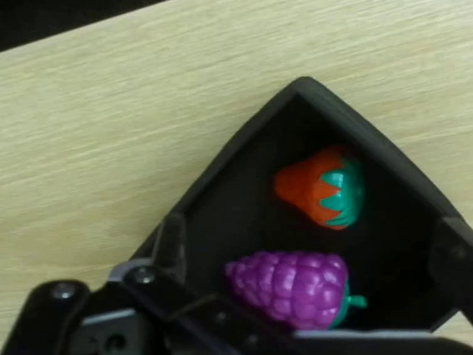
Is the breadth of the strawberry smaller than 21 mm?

no

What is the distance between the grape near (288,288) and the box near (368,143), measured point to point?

About 93 mm apart.

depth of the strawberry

Estimated at 247 mm.

